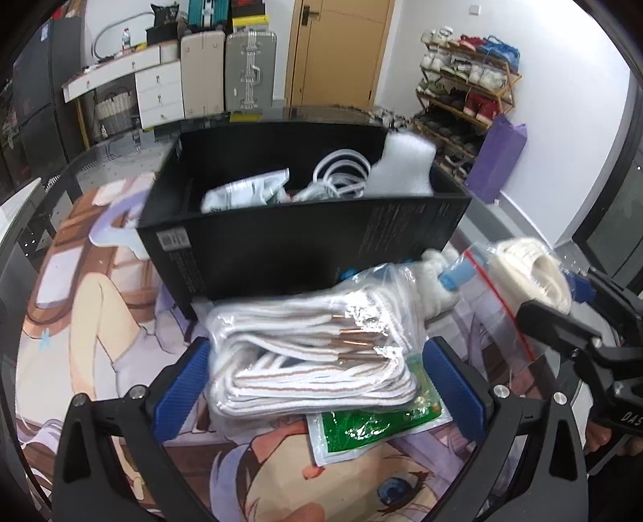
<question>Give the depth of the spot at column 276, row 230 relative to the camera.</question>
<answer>About 4.0 inches</answer>
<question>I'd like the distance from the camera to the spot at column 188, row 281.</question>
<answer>About 4.2 inches</answer>
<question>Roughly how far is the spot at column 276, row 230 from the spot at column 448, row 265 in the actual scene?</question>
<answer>About 4.4 inches</answer>
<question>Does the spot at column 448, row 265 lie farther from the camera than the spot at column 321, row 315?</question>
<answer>Yes</answer>
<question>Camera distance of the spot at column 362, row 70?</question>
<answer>About 72.6 inches</answer>
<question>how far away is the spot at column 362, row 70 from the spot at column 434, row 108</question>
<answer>About 39.8 inches</answer>
